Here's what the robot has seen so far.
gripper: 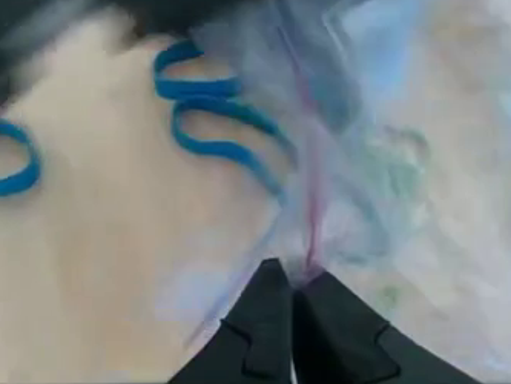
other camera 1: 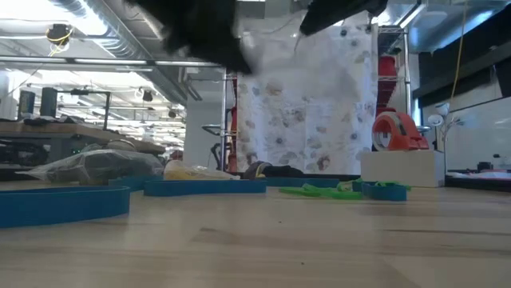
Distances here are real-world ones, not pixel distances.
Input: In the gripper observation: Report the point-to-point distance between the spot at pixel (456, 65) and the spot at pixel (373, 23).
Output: 7.3 centimeters
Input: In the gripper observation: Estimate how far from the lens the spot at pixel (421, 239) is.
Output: 31.5 centimeters
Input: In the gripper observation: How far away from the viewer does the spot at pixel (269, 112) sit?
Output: 33.8 centimeters
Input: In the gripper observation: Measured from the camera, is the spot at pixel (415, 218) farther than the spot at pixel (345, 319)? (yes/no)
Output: yes
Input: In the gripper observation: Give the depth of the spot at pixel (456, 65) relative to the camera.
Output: 39.4 centimeters
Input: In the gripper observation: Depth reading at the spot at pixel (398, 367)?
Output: 6.1 centimeters
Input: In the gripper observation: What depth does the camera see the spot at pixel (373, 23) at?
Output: 39.8 centimeters
